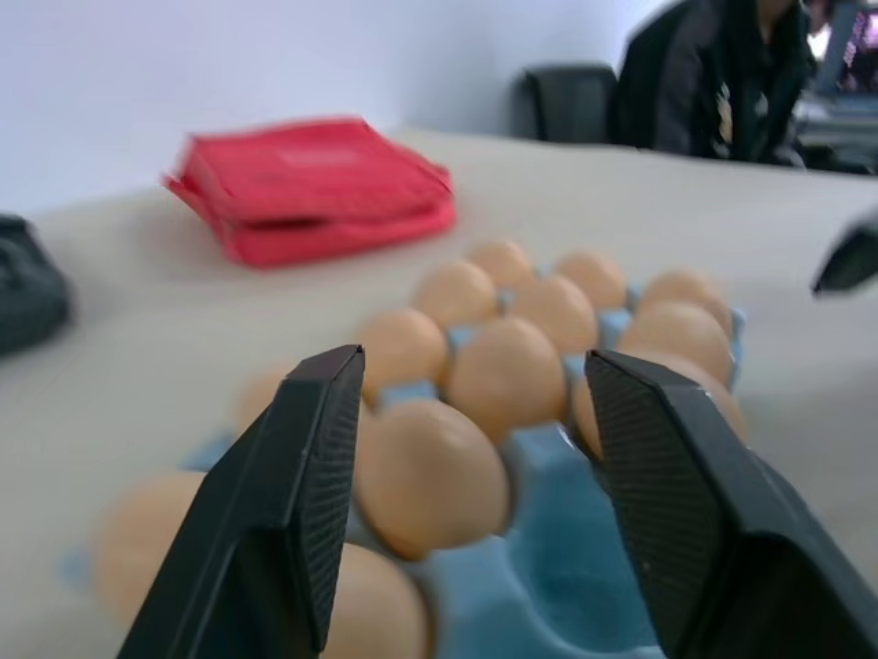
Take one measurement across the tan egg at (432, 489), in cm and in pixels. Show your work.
True size ≈ 3.6 cm
Edges: (432, 401), (432, 551)
Size in pixels = 551 - 401 = 150 px
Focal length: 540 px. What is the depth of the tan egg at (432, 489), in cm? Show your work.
Distance from the camera = focal length × true size / size in pixels = 540 × 3.6 / 150 = 13.0 cm
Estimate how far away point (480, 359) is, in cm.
17.1
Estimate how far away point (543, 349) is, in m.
0.173
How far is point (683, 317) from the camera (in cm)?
19.2
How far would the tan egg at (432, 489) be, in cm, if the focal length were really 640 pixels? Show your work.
Distance from the camera = focal length × true size / size in pixels = 640 × 3.6 / 150 = 15.4 cm
